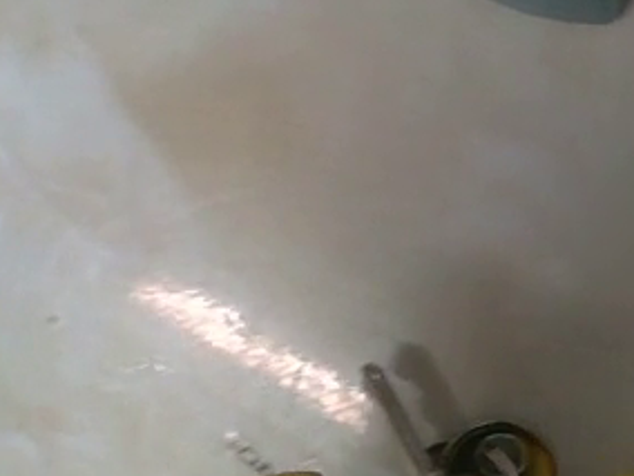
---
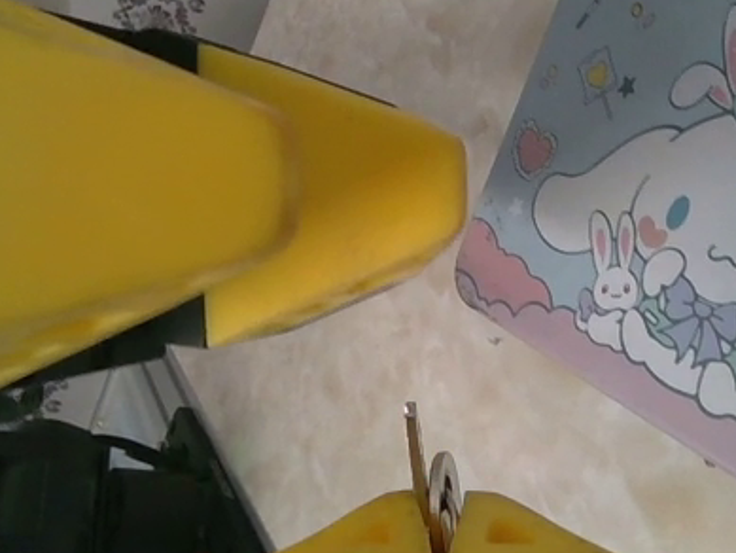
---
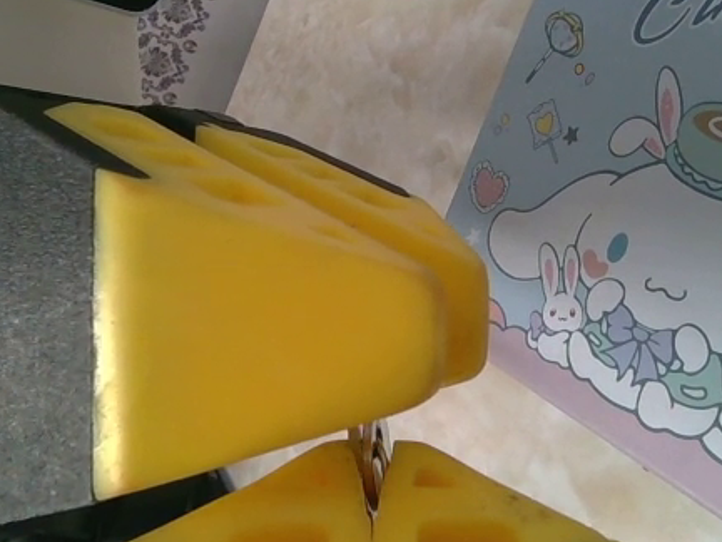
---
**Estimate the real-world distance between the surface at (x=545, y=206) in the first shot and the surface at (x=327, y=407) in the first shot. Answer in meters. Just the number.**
0.038

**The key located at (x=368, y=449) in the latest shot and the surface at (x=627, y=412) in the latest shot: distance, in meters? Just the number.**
0.099

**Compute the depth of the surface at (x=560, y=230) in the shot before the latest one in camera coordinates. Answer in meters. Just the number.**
0.197

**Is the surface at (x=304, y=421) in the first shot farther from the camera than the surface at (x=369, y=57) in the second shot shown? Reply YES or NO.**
NO

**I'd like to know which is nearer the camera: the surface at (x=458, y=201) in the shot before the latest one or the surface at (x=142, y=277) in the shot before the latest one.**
surface at (x=142, y=277) in the shot before the latest one

